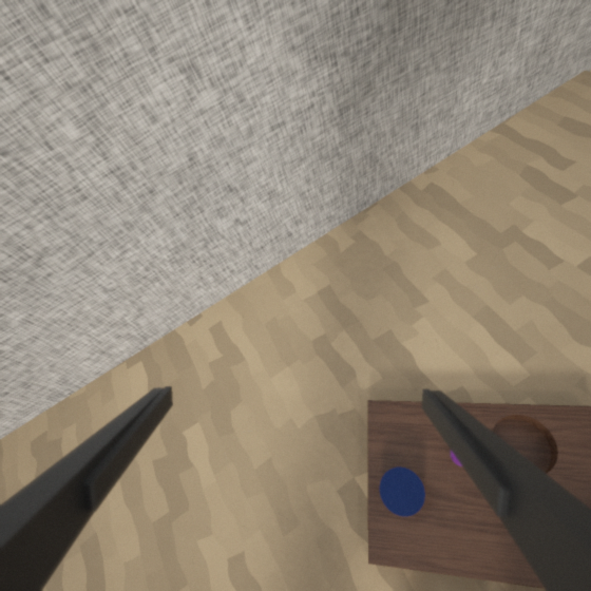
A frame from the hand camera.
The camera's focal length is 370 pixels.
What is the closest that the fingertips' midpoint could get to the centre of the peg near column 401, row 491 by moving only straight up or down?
3.0 cm

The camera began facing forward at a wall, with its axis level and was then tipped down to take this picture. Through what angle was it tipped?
56 degrees

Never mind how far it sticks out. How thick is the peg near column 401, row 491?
3.5 cm

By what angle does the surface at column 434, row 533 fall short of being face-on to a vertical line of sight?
0 degrees

